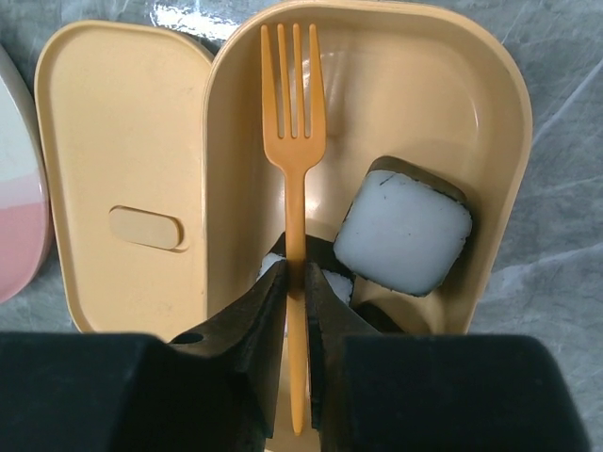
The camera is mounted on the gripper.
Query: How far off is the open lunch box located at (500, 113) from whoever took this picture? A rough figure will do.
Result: 12 centimeters
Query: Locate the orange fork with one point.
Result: (294, 153)
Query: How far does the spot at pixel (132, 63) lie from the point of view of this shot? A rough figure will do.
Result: 16 centimeters
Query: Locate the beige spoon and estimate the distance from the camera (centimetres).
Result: no beige spoon visible
